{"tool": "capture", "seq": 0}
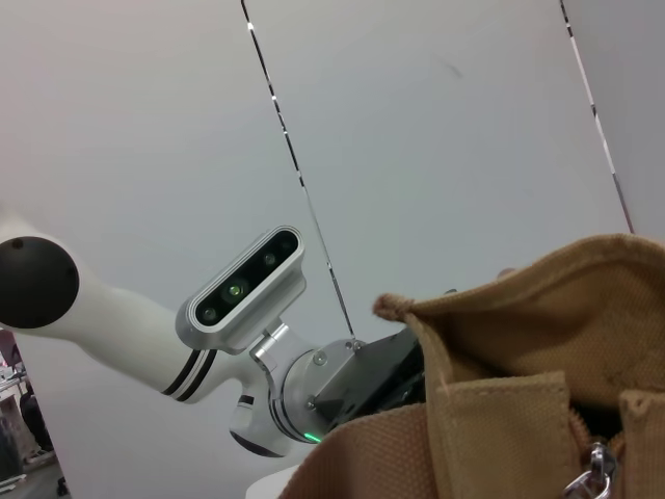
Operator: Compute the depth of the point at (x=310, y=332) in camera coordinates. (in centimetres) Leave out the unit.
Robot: 81
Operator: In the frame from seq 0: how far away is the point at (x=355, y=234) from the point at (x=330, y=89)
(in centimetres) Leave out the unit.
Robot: 19
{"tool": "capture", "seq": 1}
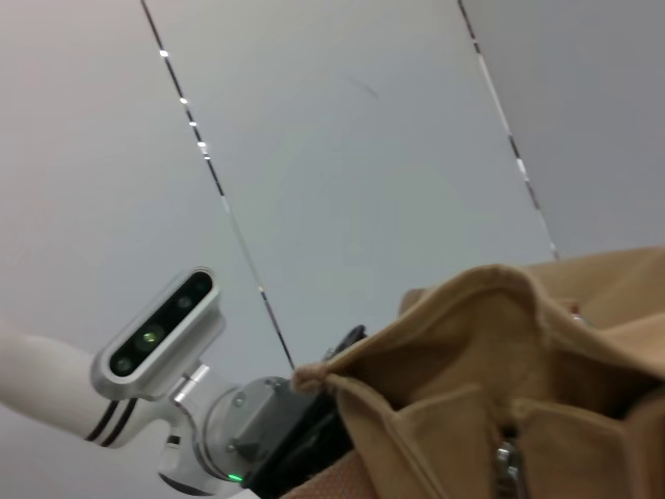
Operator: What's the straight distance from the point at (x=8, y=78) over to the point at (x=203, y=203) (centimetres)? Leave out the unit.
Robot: 26
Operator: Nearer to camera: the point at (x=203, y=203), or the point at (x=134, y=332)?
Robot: point at (x=134, y=332)
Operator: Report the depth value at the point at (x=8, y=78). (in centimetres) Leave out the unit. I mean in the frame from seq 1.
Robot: 74
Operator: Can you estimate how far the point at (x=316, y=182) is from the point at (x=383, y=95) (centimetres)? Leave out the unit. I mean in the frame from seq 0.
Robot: 14
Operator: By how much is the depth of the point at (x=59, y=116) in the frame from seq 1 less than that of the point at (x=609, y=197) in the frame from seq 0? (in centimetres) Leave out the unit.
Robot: 12
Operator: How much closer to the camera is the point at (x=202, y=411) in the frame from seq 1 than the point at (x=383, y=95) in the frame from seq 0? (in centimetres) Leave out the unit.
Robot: 47
